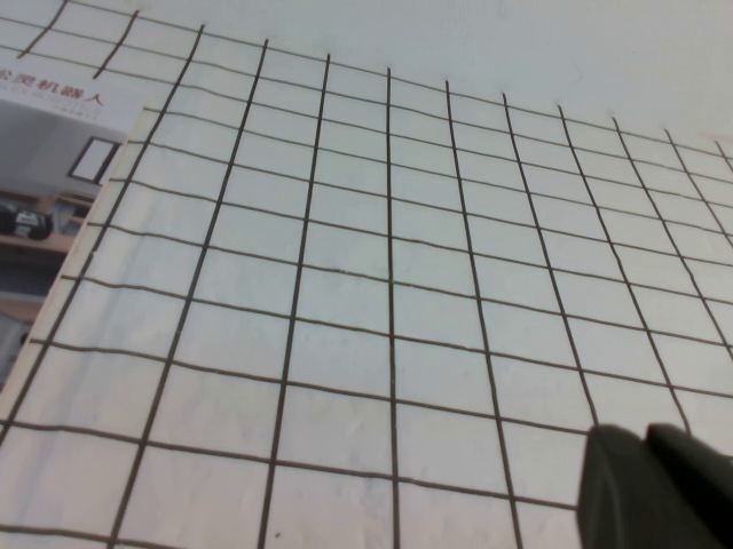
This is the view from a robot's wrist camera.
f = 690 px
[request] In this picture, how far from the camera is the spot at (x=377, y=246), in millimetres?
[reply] ~390 mm
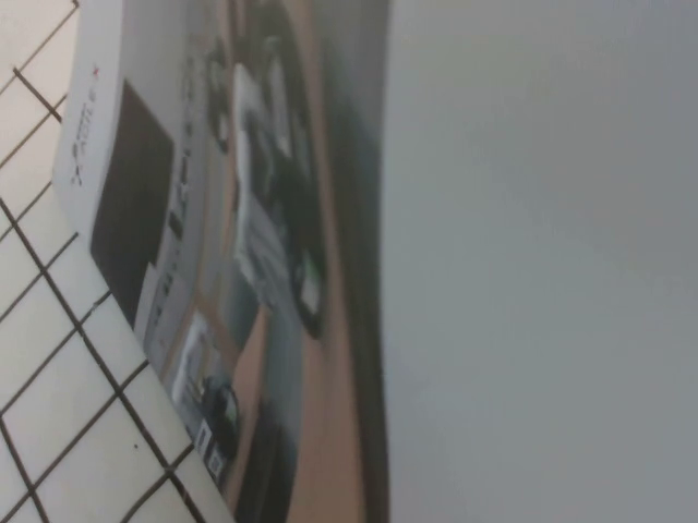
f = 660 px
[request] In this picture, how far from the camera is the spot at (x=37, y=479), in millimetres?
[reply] ~272 mm
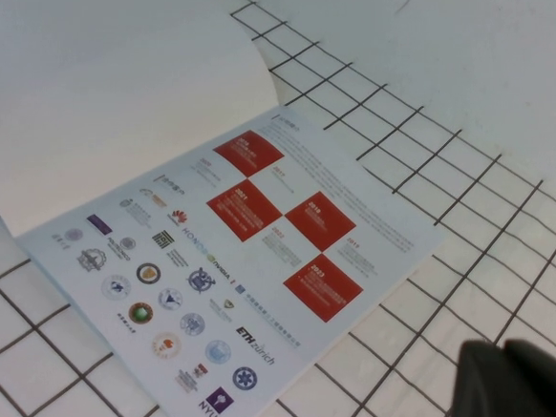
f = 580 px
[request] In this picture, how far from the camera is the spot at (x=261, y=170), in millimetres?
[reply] ~524 mm
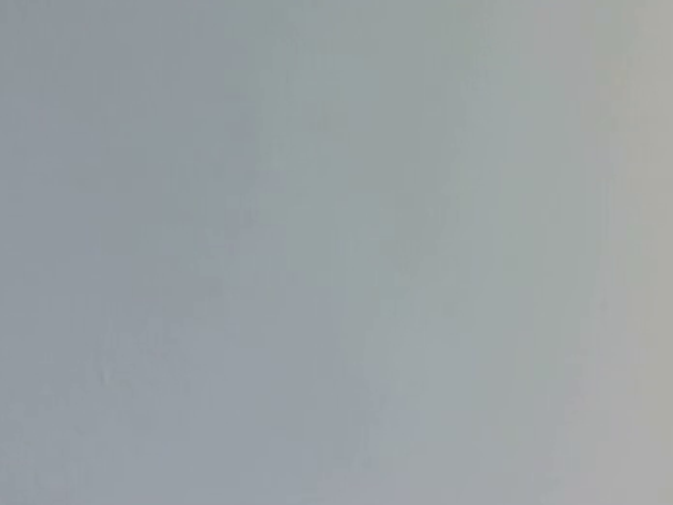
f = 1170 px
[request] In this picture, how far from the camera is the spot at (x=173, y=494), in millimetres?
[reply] ~580 mm
